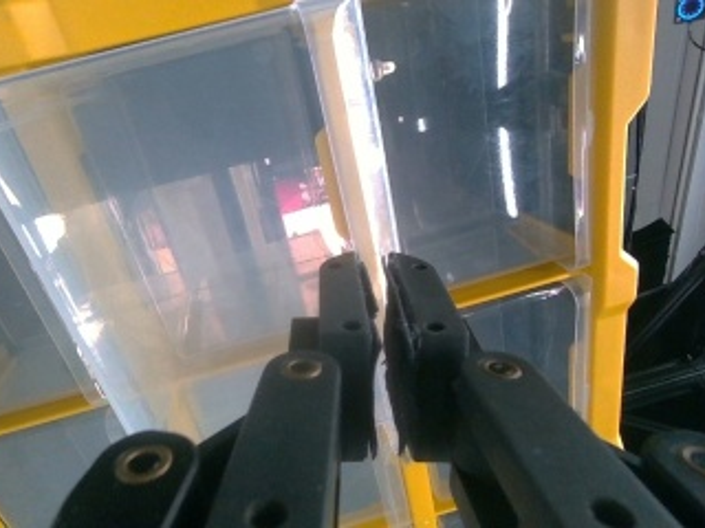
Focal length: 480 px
<question>So which is further, the spot at (137, 232) or the spot at (536, 280)? Answer in a sentence.</question>
<answer>The more distant is the spot at (536, 280).</answer>
<question>I'd like the distance from the camera to the drawer at pixel (192, 232). [centimetres] Tell me briefly.</question>
<answer>Roughly 16.7 cm.</answer>
<question>please estimate depth for the spot at (12, 298)
[centimetres] Answer in a sentence.</question>
<answer>It's about 16.6 cm away.</answer>
<question>Need depth of the spot at (155, 212) from the camera. [centimetres] Tell me briefly.</question>
<answer>16.1 cm from the camera.</answer>
